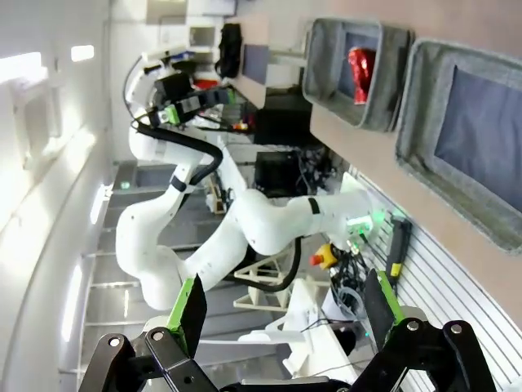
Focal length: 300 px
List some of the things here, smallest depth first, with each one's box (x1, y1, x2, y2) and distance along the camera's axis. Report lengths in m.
gray fabric storage bin: [396, 39, 522, 253], 0.397 m
shiny red package: [347, 47, 376, 105], 0.563 m
gray fabric storage bin: [303, 18, 410, 131], 0.748 m
black backpack: [215, 24, 242, 78], 2.110 m

